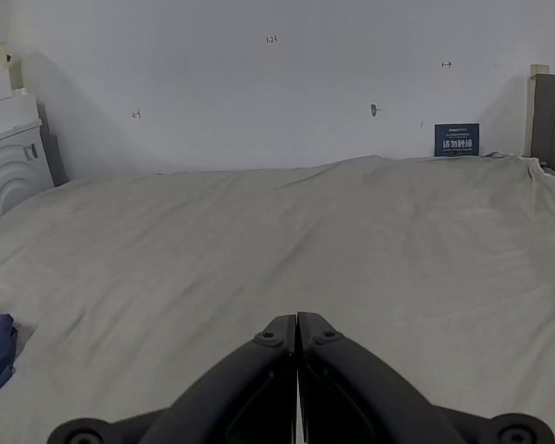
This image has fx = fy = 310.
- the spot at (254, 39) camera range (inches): 37
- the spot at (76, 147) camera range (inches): 53
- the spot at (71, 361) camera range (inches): 14
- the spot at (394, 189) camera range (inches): 29
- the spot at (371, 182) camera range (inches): 32
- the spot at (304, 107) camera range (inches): 41
